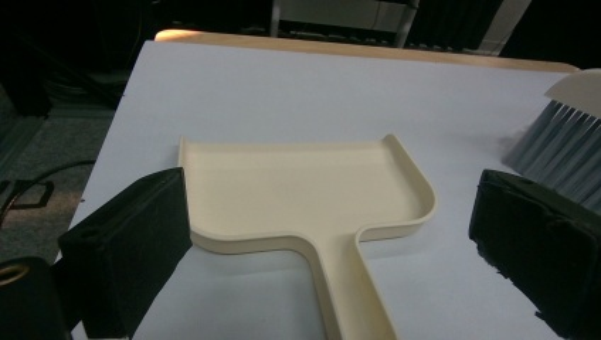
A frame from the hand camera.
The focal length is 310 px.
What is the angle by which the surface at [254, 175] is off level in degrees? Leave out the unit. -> 0
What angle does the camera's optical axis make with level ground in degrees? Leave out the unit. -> 42
